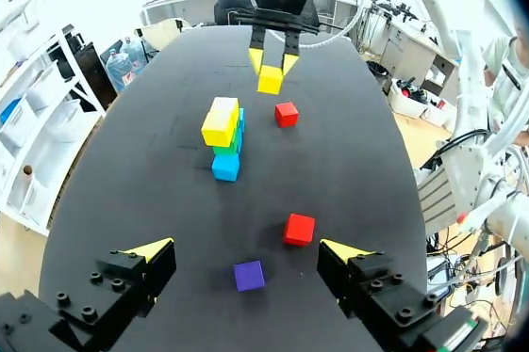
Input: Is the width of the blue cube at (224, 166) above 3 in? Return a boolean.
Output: False
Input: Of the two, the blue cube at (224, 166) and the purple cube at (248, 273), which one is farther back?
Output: The blue cube
